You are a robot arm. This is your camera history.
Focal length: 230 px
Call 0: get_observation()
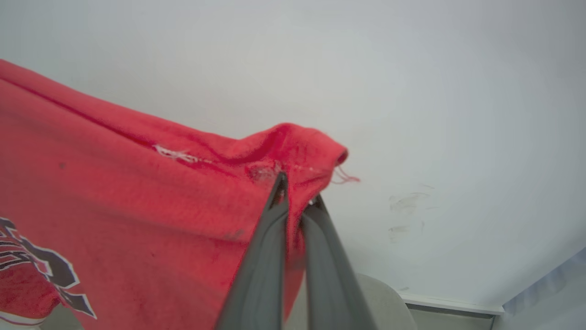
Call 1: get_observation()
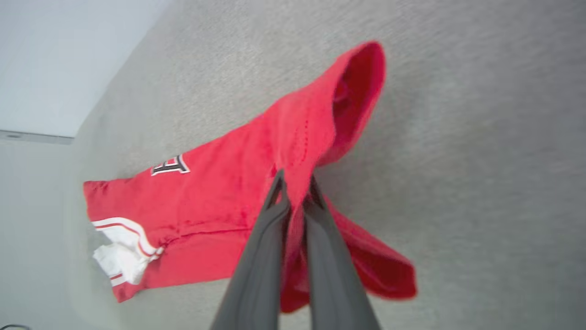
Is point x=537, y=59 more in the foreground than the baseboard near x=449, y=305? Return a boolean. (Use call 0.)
true

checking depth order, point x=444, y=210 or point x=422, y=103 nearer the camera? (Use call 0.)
point x=422, y=103

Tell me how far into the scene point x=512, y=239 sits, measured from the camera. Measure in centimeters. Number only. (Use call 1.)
12.0

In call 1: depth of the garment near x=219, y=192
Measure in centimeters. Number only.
21.3

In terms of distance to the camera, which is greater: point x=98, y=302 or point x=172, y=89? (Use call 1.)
point x=98, y=302

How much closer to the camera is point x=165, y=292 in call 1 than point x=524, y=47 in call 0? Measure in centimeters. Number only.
8.1

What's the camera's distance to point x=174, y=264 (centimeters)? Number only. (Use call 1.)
26.2

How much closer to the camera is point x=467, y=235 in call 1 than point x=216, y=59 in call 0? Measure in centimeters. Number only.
26.5

